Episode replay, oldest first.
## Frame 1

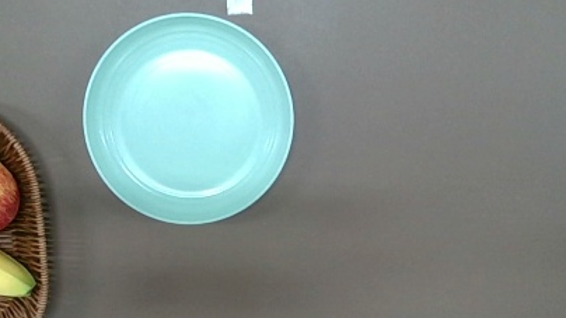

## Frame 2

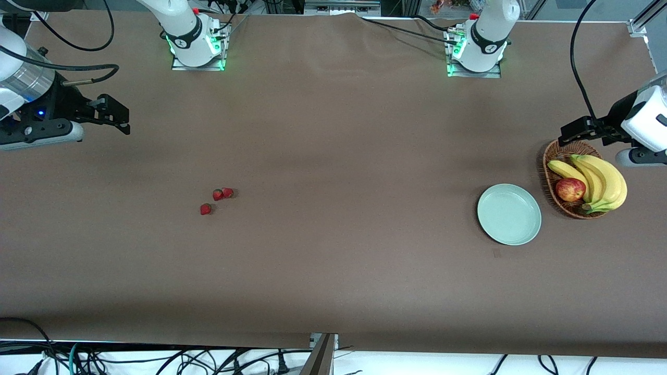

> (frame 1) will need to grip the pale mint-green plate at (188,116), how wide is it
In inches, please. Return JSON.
{"result_in": 7.8}
